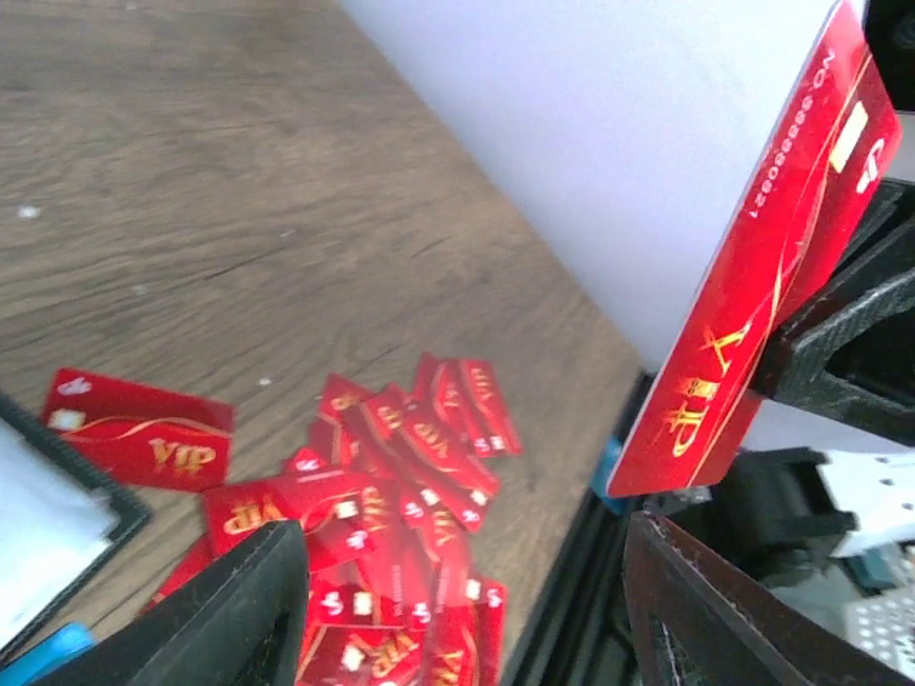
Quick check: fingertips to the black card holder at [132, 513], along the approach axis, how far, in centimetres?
12.2

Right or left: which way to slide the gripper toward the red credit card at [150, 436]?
left

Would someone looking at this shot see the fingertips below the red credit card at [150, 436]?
yes

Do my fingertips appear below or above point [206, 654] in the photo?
above

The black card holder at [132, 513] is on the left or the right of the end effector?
left

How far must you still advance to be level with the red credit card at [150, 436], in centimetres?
16.0

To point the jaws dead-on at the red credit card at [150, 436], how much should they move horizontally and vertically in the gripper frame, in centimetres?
left: 15.6; down: 8.5

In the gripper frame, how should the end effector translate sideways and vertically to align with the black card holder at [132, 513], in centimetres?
left: 14.9; down: 10.0

